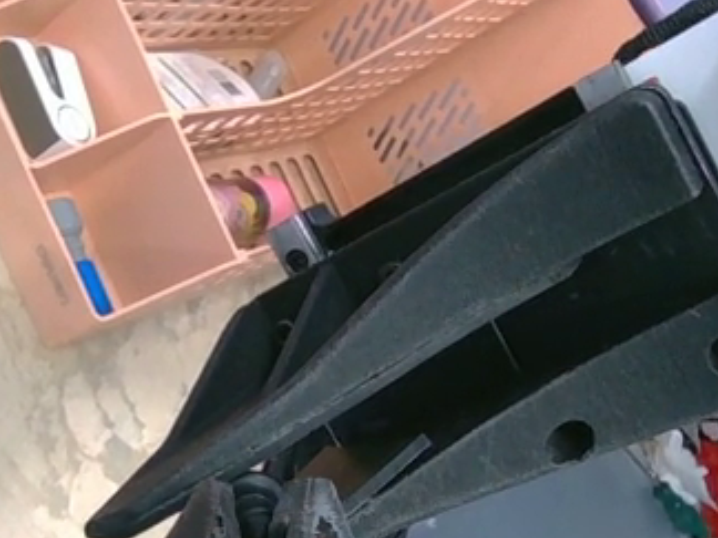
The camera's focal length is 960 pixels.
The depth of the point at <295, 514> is 12.0 centimetres.
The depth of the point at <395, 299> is 17.0 centimetres.
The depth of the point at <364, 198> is 72.6 centimetres.
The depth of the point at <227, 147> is 61.5 centimetres.
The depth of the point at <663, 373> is 17.3 centimetres.
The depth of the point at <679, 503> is 102.5 centimetres.
